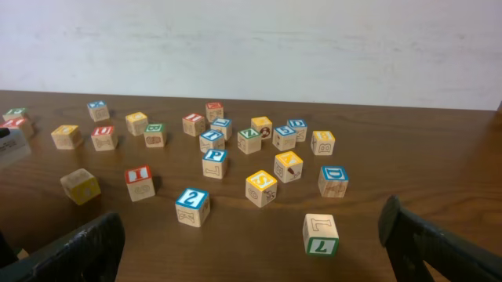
### Give the straight-line distance between the yellow-faced cube at [288, 164] and the tool tip. Round it. Use a full sentence.
The gap between the jaw tips and the yellow-faced cube at [288, 164] is about 26 centimeters.

### Is the robot's tool lined up with the yellow-topped cube at [260, 182], allowing 5 centimeters of error?
No

### Along the gripper's pointing direction, how far is the fingertip plane from the yellow-topped cube at [260, 182]? Round it. Use a full sentence.
Ignoring sideways offset, the yellow-topped cube at [260, 182] is ahead of the fingertips along the approach axis by 19 centimeters.

